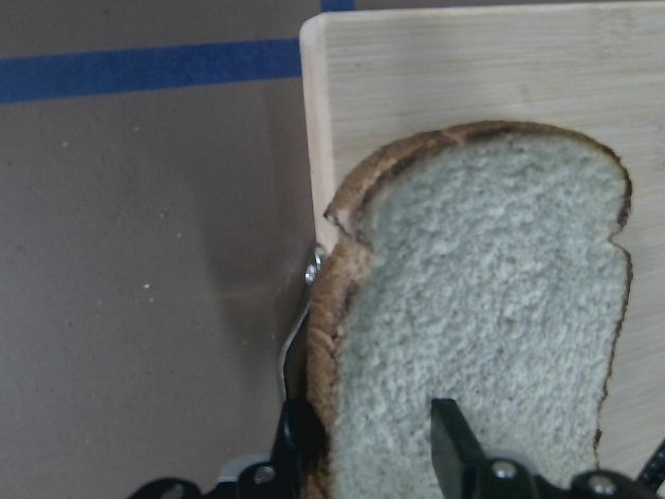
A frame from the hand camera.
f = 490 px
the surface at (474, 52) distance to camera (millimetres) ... 137
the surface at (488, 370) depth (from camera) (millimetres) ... 155
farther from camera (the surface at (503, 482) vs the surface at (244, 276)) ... surface at (244, 276)
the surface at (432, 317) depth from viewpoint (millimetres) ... 142
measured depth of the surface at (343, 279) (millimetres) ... 130
